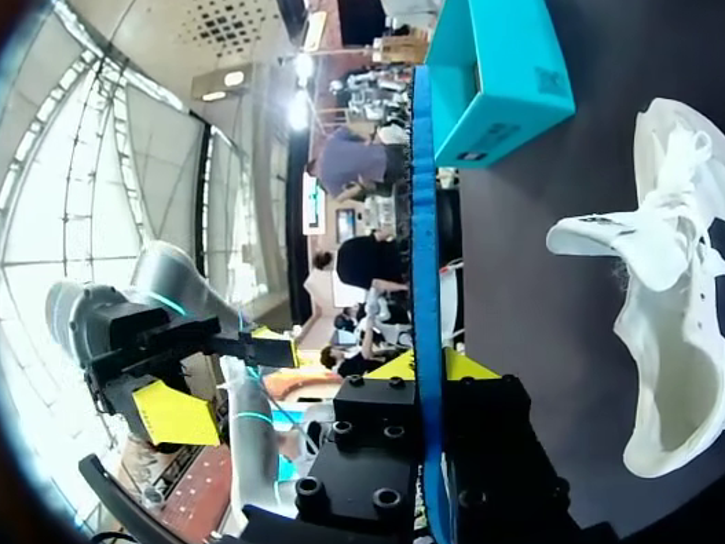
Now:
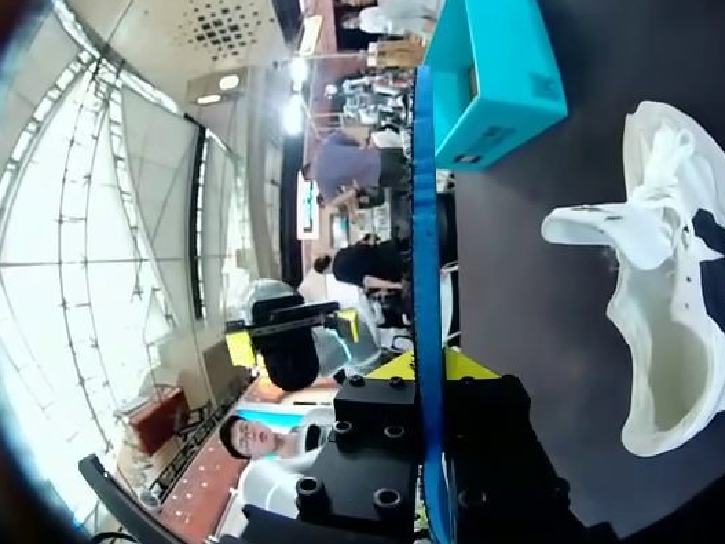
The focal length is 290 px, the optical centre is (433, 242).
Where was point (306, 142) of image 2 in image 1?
[311, 138]
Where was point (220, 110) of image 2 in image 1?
[226, 107]
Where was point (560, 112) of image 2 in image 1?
[567, 108]
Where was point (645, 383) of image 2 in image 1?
[651, 401]
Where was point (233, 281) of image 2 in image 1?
[238, 276]
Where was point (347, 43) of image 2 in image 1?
[352, 38]
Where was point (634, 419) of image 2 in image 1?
[639, 437]
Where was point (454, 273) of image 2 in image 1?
[459, 270]
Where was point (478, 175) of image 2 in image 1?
[482, 172]
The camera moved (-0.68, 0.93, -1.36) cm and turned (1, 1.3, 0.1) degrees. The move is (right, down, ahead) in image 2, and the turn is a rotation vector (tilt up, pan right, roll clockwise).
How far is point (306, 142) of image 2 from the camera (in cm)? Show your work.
Same point in image 1: (311, 138)
Lens distortion: too large to triangulate
Depth by eye ≈ 561.3 cm
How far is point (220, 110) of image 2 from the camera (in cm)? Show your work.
Same point in image 1: (226, 107)
Lens distortion: too large to triangulate
Depth by eye ≈ 455.4 cm
